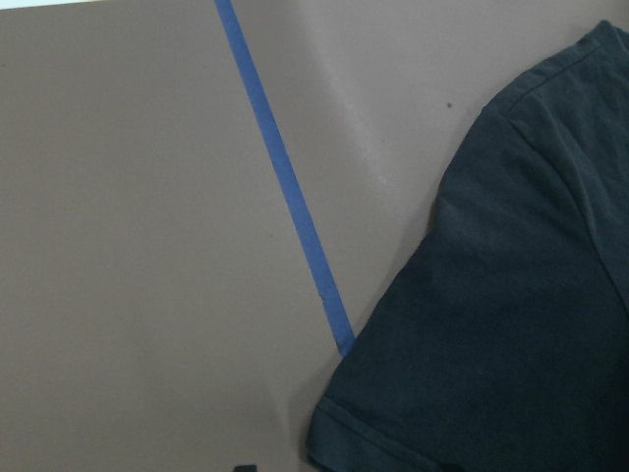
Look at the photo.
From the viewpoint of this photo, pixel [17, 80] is 9.6 inches away.
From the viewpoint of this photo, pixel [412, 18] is 12.6 inches away.
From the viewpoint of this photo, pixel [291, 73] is 11.1 inches away.
